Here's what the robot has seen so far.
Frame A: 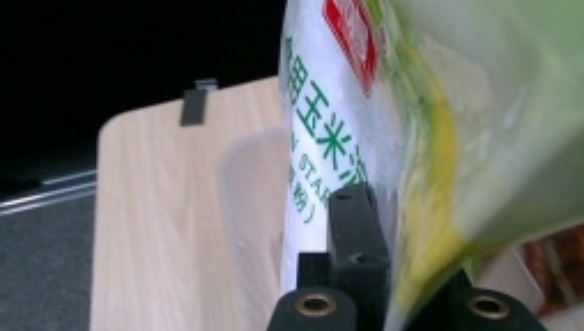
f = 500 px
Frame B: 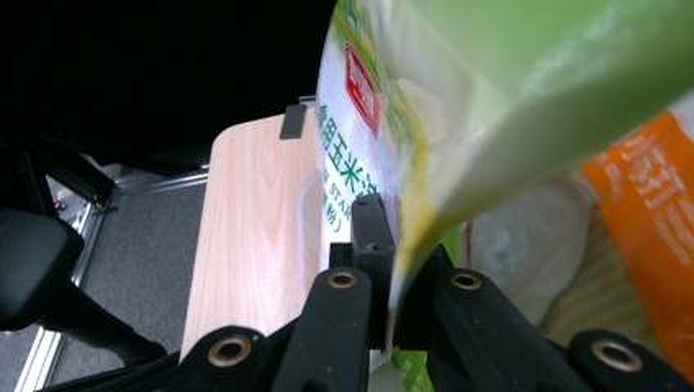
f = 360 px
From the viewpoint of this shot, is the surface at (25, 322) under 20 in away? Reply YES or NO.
YES
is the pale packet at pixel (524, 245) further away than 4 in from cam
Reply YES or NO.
YES
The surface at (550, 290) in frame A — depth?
10.4 in
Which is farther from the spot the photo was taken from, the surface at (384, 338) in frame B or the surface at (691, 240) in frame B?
the surface at (691, 240) in frame B
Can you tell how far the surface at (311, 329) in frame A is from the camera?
2.6 in
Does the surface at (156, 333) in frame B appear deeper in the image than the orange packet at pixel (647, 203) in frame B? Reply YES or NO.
YES
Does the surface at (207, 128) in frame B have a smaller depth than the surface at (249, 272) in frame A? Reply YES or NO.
NO
